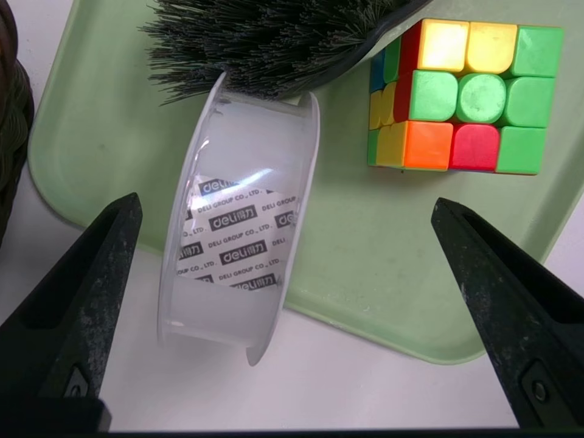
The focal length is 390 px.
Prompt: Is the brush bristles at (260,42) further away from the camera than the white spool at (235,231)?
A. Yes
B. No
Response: A

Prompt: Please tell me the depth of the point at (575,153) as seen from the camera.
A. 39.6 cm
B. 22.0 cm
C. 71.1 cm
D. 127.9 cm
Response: B

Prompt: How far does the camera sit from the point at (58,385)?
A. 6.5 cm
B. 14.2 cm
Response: A

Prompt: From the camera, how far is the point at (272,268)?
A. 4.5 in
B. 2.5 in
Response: A

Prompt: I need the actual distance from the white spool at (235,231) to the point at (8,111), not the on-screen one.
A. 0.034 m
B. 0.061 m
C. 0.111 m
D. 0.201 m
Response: C

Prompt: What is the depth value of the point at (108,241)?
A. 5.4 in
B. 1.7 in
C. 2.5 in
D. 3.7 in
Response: D

